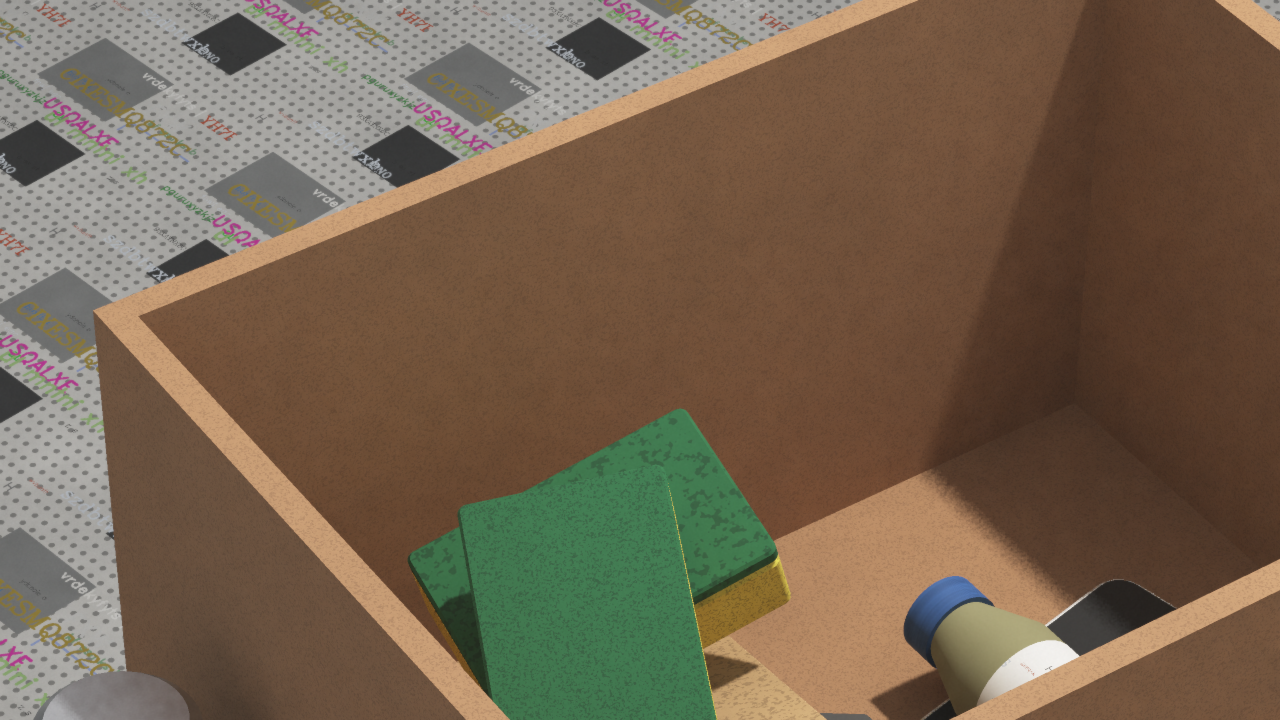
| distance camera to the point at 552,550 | 1.5 meters |
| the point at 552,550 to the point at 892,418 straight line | 0.3 meters |
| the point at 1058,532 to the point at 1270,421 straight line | 0.1 meters |
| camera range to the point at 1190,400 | 1.7 meters |
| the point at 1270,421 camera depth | 1.7 meters |
